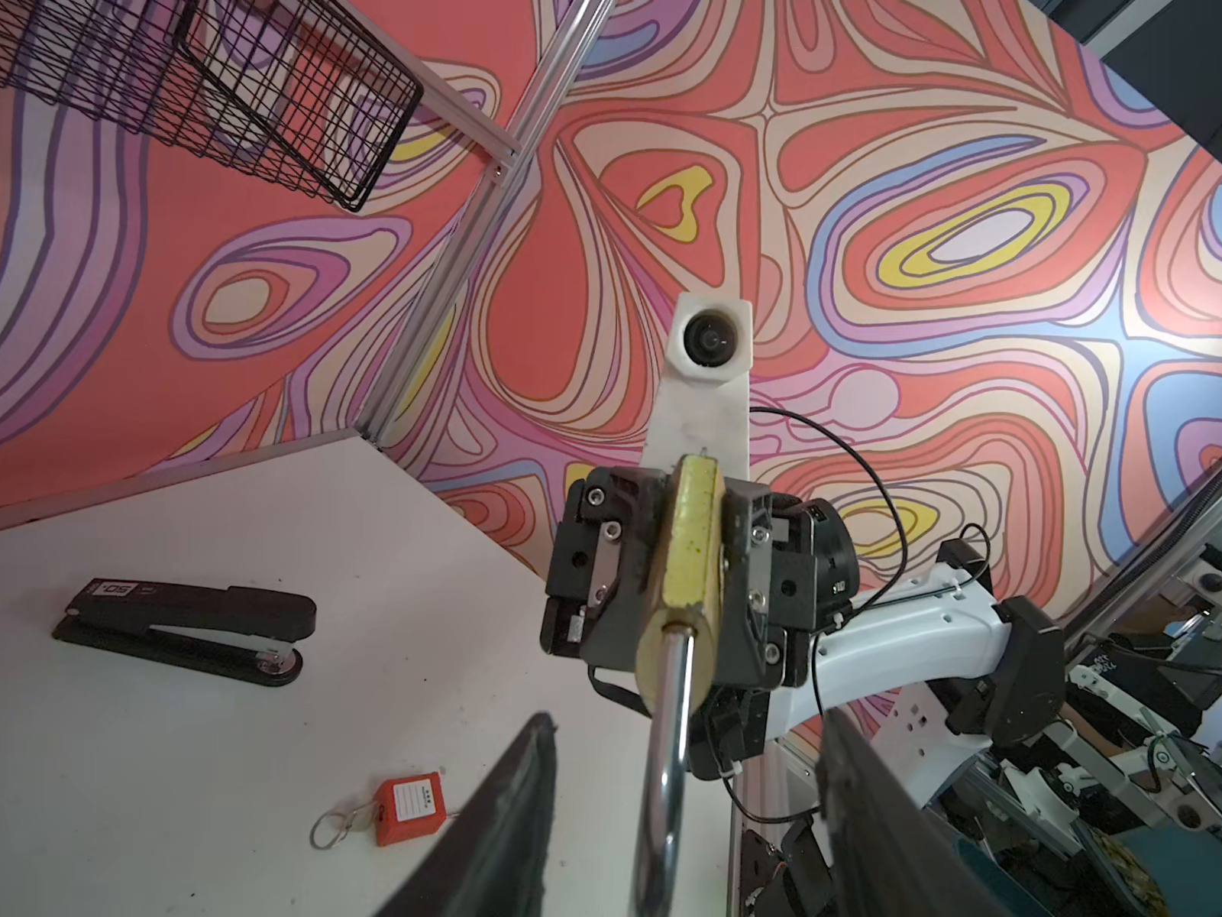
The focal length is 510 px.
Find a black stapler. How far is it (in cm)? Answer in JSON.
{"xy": [221, 632], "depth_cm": 43.3}
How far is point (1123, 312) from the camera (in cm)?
66.1
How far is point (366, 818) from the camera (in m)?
0.406
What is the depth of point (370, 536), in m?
0.634
